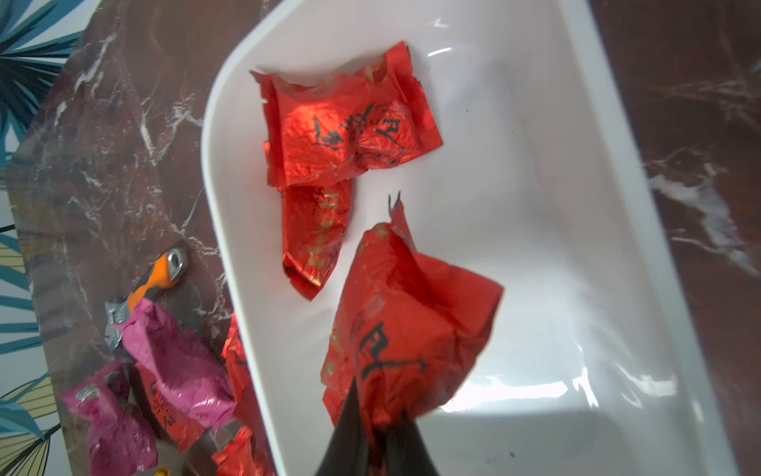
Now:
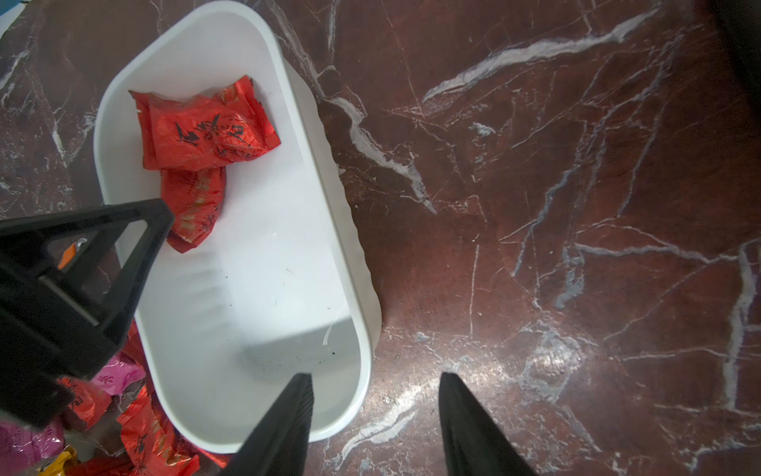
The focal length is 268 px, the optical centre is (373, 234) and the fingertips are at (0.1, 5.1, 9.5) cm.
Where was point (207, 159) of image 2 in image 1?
[345, 170]
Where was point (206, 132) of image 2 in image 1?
[352, 130]
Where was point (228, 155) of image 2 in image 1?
[366, 161]
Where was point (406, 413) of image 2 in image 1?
out of view
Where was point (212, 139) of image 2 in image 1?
[354, 139]
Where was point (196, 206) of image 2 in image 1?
[323, 233]
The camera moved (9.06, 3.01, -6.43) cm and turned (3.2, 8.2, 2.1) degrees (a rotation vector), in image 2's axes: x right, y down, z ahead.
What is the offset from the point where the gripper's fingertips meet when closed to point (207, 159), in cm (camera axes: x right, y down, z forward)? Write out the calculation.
In image 1: (345, 170)
Lens distortion: small
Without the rotation = (345, 170) rotated by (-3.2, -8.2, -2.1) degrees = (304, 186)
Shift in x = 304 − 207 = 97 px
Pixels from centre = 304 − 373 = -69 px
Depth = (focal length × move right − pixels from centre × move ahead) / shift = (268 × 9.06 − (-69) × (-6.43)) / 97 = (2428.08 − 443.67) / 97 = 1984.41 / 97 = 20.5 cm
Right of the camera ≈ -12.8 cm
Down from the camera ≈ -5.4 cm
Offset = (right, down, depth) − fingertips = (-12.8, -5.4, 20.5) − (0.1, 5.1, 9.5) = (-12.9, -10.5, 11.0) cm
Is that point where the fingertips would close? no
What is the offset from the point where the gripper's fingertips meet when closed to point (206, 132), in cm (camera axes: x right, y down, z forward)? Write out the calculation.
In image 1: (352, 130)
Lens distortion: small
Without the rotation = (352, 130) rotated by (-3.2, -8.2, -2.1) degrees = (310, 146)
Shift in x = 310 − 206 = 104 px
Pixels from centre = 310 − 373 = -63 px
Depth = (focal length × move right − pixels from centre × move ahead) / shift = (268 × 9.06 − (-63) × (-6.43)) / 104 = (2428.08 − 405.09) / 104 = 2022.99 / 104 = 19.5 cm
Right of the camera ≈ -12.2 cm
Down from the camera ≈ -6.9 cm
Offset = (right, down, depth) − fingertips = (-12.2, -6.9, 19.5) − (0.1, 5.1, 9.5) = (-12.3, -12.0, 10.0) cm
Is that point where the fingertips would close? no
